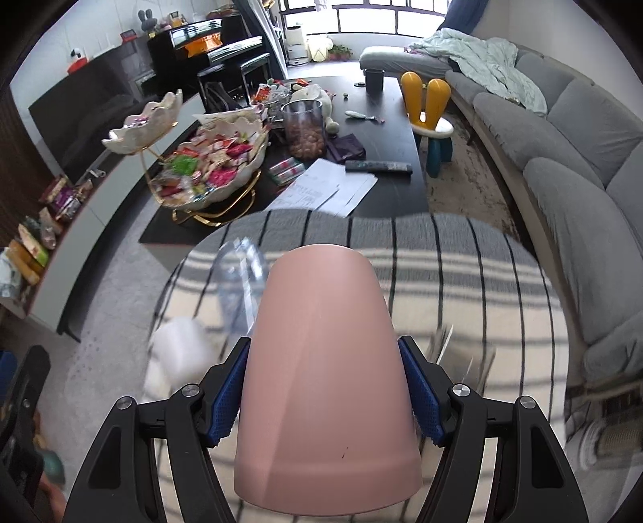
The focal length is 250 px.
Report the depth value at the pink cup seen at (325, 374). A rough figure will do. Don't use digits.
Seven centimetres
For this image, determine the depth of the striped cloth seen at (462, 282). A rough figure will do. Don't use digits.
Twenty-eight centimetres
Which has the larger distance to the camera, the spot at (371, 404) or the spot at (435, 204)?
The spot at (435, 204)
What is the distance between the camera and the spot at (459, 235)? A rough figure will do. Don't use digits.
Thirty-one centimetres
